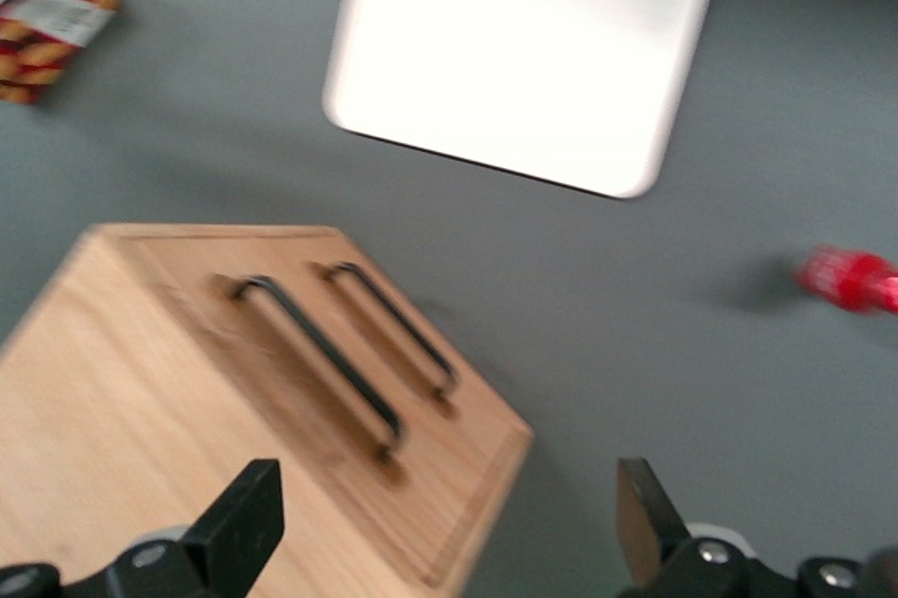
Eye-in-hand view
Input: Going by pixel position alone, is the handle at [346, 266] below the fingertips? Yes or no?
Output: no
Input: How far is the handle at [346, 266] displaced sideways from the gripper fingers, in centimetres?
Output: 12.3 centimetres to the left
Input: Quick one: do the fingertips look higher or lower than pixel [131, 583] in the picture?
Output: higher
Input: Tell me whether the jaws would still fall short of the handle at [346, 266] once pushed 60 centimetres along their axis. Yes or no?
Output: no
